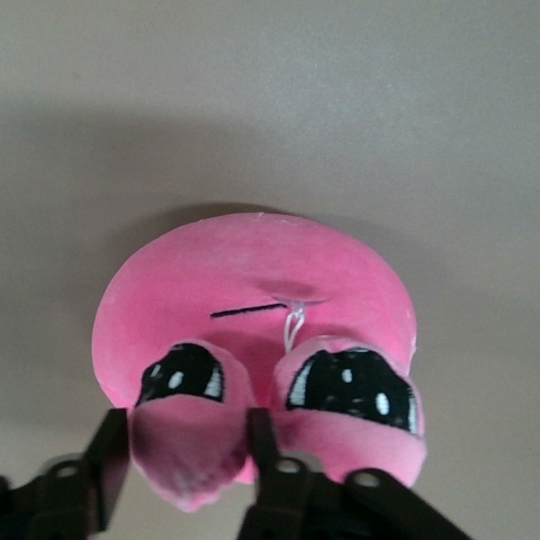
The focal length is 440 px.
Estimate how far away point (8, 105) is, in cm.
28.1
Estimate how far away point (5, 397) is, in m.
0.360
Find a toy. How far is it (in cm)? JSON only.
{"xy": [240, 312], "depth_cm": 20.0}
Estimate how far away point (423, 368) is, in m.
0.335
